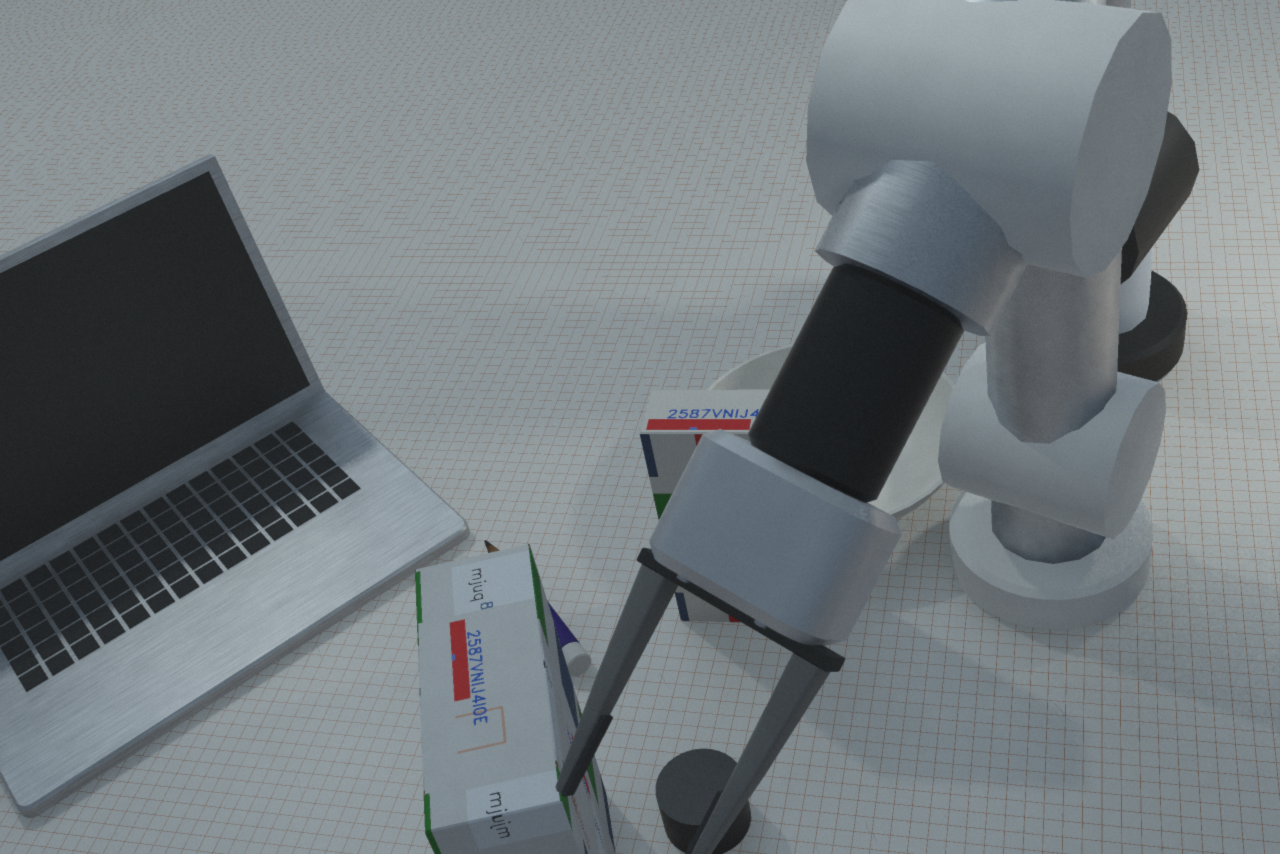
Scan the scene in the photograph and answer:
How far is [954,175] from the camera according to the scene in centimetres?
50.5

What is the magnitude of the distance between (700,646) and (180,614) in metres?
0.365

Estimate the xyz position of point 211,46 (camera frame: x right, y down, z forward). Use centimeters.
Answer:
(-51.1, -45.4, 174.4)

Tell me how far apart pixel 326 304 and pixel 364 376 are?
0.399 feet

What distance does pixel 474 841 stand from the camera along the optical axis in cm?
61.0

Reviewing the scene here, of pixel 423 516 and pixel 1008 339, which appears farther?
pixel 423 516

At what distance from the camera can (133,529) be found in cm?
108.5

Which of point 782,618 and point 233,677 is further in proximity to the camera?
point 233,677

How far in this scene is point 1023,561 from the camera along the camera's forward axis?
890mm

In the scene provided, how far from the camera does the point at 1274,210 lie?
1167 millimetres

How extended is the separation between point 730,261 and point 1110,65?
764 millimetres

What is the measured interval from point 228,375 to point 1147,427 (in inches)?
26.55

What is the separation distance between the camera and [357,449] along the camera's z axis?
1112 millimetres

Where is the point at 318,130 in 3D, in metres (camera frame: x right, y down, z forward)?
(-0.338, -0.312, 1.538)

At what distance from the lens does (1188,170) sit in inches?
38.88

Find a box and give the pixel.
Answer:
(499, 715)

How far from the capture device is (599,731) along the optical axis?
56.1 cm
